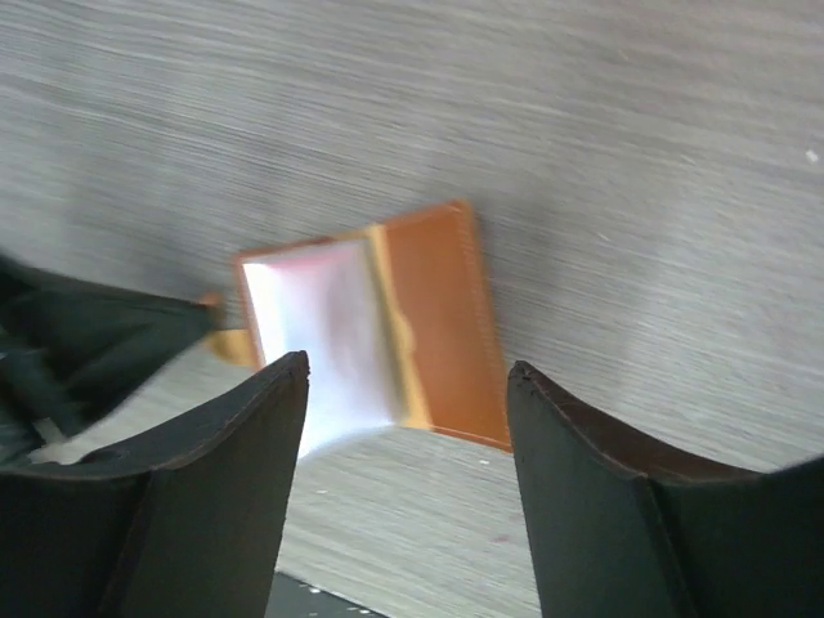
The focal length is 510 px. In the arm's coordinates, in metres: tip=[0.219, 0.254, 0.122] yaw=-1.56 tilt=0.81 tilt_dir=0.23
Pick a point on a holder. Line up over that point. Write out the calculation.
Holder: at (438, 322)
Where the gripper would land: (454, 326)
Gap right in the picture ≈ -0.008 m
Gap up in the picture ≈ 0.002 m
Picture right, in the arm's axes = (cos(yaw), sin(yaw)) = (cos(-1.56), sin(-1.56)) = (0.011, -1.000)
Picture up, in the arm's axes = (-sin(yaw), cos(yaw)) = (1.000, 0.011)
Move = gap right * picture right + gap up * picture up = -0.008 * (0.011, -1.000) + 0.002 * (1.000, 0.011) = (0.002, 0.008) m
Target = tip + move = (0.219, 0.254) + (0.002, 0.008) = (0.221, 0.262) m
Length of the move = sqrt(0.002^2 + 0.008^2) = 0.008 m
Lined up already (within 0.02 m)? 0.008 < 0.02, so yes
